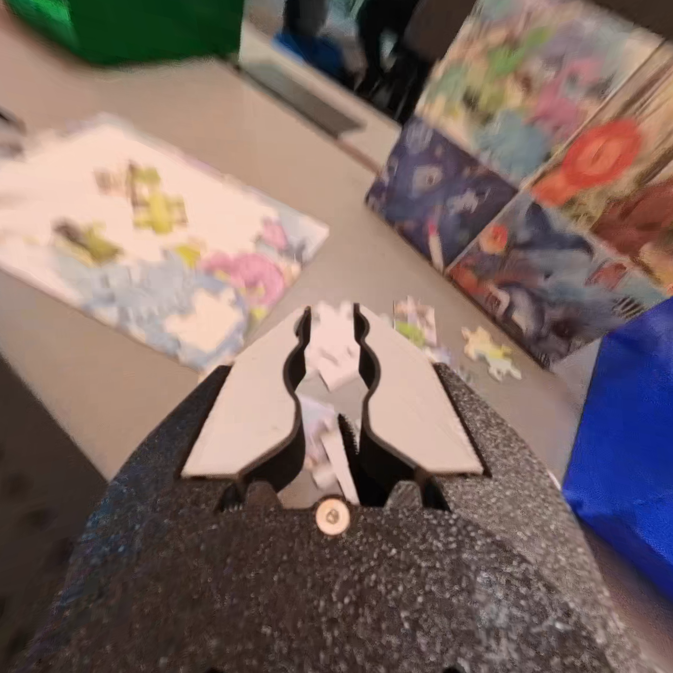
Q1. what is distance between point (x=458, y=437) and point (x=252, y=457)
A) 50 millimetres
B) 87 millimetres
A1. A

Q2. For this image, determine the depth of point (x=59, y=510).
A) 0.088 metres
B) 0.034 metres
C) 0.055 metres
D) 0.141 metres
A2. D

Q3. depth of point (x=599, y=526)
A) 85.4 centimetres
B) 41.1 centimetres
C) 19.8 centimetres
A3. C

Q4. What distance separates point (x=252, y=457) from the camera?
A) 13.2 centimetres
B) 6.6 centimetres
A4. B

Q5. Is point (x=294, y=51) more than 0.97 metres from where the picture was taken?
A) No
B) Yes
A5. B

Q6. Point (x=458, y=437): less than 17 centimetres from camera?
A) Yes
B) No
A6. A

